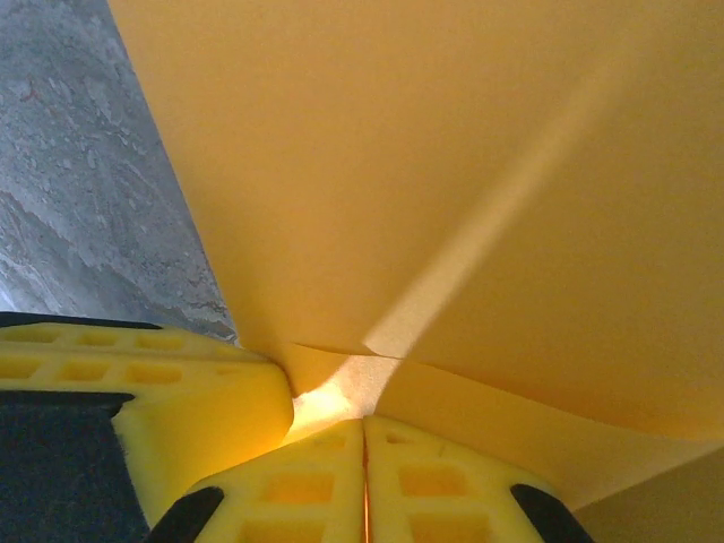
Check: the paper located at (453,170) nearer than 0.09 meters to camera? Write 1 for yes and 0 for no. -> 1
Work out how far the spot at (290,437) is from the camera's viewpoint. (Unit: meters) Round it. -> 0.11 meters
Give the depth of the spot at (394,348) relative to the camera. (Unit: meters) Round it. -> 0.08 meters
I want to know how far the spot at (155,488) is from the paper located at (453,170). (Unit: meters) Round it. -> 0.07 meters
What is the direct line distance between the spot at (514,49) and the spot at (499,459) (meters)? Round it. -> 0.06 meters
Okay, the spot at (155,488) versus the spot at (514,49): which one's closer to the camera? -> the spot at (514,49)
